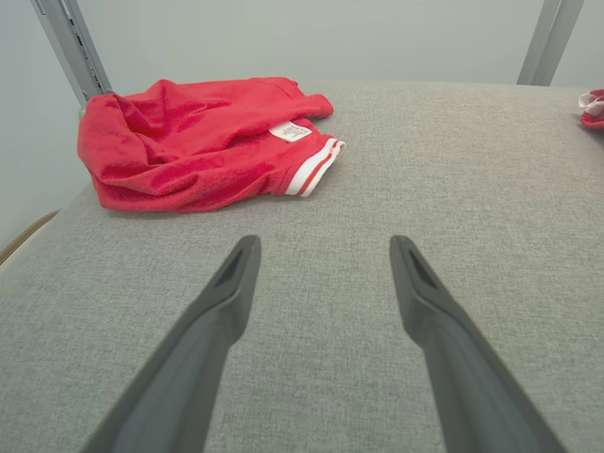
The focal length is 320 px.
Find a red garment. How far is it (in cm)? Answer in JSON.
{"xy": [180, 151], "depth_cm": 26.8}
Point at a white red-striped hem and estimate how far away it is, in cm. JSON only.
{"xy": [316, 164], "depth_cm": 24.0}
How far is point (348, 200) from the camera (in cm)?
24.1
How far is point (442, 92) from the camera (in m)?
0.383
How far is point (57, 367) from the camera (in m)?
0.171
